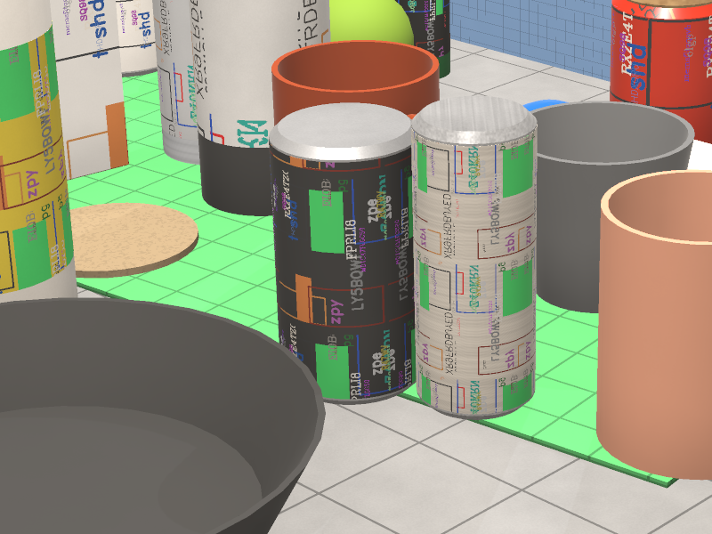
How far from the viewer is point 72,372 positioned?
89.8 cm

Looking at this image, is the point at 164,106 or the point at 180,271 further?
the point at 164,106

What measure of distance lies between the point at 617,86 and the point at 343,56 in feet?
0.68

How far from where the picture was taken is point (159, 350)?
89.0 centimetres

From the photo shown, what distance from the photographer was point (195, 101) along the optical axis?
1158 mm

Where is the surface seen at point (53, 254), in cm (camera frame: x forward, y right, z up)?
(93.6, -14.1, 0.6)

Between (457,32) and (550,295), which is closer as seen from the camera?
(550,295)

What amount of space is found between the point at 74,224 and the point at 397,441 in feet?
0.97

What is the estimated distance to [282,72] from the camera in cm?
101.1

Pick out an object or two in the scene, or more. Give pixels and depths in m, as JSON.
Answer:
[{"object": "coaster", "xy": [129, 238], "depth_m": 1.064}]

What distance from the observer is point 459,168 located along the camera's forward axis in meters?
0.82

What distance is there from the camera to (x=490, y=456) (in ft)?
2.79

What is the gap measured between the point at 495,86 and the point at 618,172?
376 mm

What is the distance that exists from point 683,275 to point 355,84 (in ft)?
0.99

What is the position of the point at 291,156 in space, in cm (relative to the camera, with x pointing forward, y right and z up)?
(84.9, -2.7, 4.7)

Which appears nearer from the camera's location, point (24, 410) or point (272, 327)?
point (24, 410)

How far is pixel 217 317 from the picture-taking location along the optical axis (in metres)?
0.88

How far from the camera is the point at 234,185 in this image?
43.11 inches
